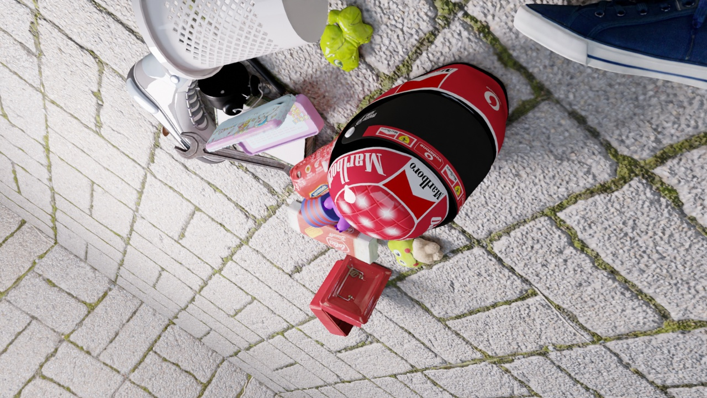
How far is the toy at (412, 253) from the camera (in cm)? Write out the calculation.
Endpoints: (391, 252), (440, 248)
Actual span ~ 10.2 cm
Span in the image = sqrt((440 - 391)**2 + (252 - 248)**2) = 49 px
Focal length ~ 510 px
Depth = focal length * actual span / span in the image = 510 * 10.2 / 49 = 106.2 cm
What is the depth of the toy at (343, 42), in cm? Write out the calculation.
Endpoints: (357, 7), (331, 63)
Actual span ~ 9.2 cm
Span in the image = sqrt((357 - 331)**2 + (63 - 7)**2) = 62 px
Depth = focal length * actual span / span in the image = 510 * 9.2 / 62 = 75.7 cm
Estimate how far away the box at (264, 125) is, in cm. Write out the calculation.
Endpoints: (206, 148), (323, 122)
Actual span ~ 23.1 cm
Span in the image = sqrt((323 - 206)**2 + (148 - 122)**2) = 120 px
Depth = focal length * actual span / span in the image = 510 * 23.1 / 120 = 98.2 cm
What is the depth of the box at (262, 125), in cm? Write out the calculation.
Endpoints: (206, 149), (319, 113)
Actual span ~ 20.7 cm
Span in the image = sqrt((319 - 206)**2 + (149 - 113)**2) = 119 px
Depth = focal length * actual span / span in the image = 510 * 20.7 / 119 = 88.7 cm
